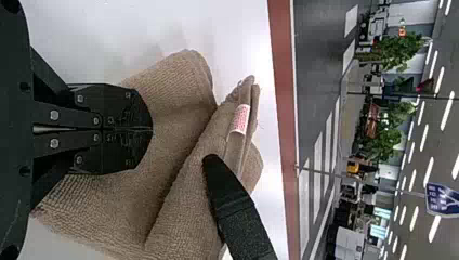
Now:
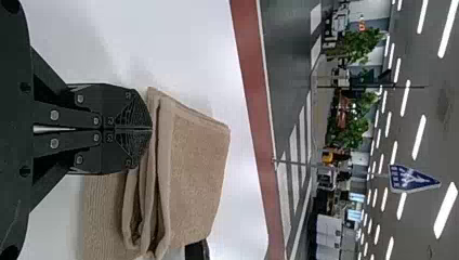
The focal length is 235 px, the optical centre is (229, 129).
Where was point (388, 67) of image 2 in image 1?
[428, 76]
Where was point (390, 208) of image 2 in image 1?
[420, 229]
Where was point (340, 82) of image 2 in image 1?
[372, 90]
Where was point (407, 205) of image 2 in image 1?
[441, 228]
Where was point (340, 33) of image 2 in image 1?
[377, 37]
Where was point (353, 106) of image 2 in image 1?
[385, 116]
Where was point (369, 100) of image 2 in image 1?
[404, 110]
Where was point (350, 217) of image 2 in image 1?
[373, 232]
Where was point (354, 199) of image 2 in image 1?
[379, 215]
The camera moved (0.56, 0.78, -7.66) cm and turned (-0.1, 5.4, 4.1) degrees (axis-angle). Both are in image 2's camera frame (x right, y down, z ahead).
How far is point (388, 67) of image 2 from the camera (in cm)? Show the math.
In image 1: (428, 76)
Lens distortion: small
Without the rotation = (428, 76) rotated by (0.1, -5.4, -4.1) degrees = (389, 67)
Shift in x = 389 - 388 = 1 px, too small to triangulate
Depth by eye ≈ 776.6 cm
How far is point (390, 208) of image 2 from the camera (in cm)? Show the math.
In image 1: (420, 229)
Lens distortion: small
Without the rotation = (420, 229) rotated by (0.1, -5.4, -4.1) degrees = (392, 210)
Shift in x = 392 - 390 = 2 px, too small to triangulate
Depth by eye ≈ 650.6 cm
